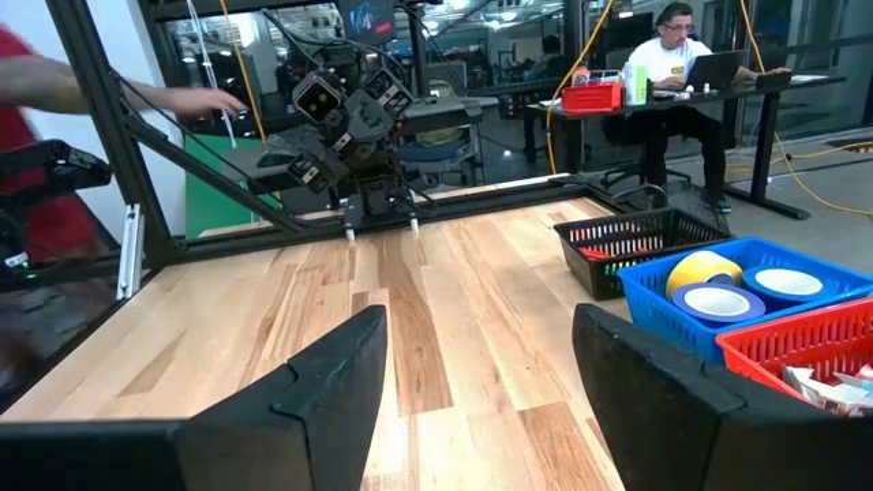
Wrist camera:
Question: how far do the fingers have to go forward to get to the blue tape roll at column 719, row 304
Say it as you would aloud.
Answer: eight inches

Question: how far do the fingers have to go forward to get to the yellow roll at column 704, row 268
Say it as you would aloud.
Answer: ten inches

Question: how far do the fingers have to go forward to get to the blue bin at column 656, row 314
Say it as you would aloud.
Answer: nine inches

